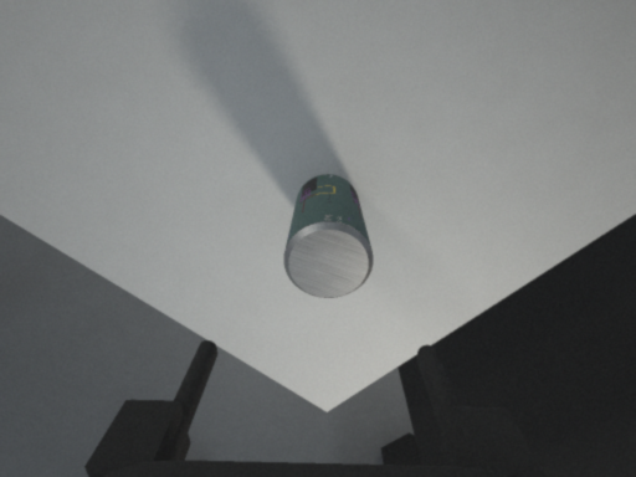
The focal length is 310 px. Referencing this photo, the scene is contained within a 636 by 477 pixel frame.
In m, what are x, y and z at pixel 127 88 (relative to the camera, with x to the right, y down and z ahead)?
(-0.174, -0.137, 0.287)

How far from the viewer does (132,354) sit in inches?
57.42

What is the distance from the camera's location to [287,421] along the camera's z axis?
1675 mm

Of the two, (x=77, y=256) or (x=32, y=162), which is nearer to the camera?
(x=32, y=162)

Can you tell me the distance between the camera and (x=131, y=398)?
5.278ft

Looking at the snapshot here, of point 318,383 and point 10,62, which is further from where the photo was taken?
point 318,383

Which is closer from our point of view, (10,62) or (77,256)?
(10,62)

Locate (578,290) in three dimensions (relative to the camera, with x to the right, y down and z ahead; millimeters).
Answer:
(489, 97, 588)

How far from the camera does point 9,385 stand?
1.582m

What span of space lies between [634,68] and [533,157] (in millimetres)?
98

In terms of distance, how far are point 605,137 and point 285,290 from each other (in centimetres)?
36.5

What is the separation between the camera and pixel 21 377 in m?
1.549

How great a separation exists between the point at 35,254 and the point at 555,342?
1.653 metres

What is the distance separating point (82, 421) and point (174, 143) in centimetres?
211.8

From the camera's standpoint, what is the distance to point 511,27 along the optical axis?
25.9 cm

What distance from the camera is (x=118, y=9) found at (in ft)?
0.848

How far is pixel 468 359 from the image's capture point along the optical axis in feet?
2.192
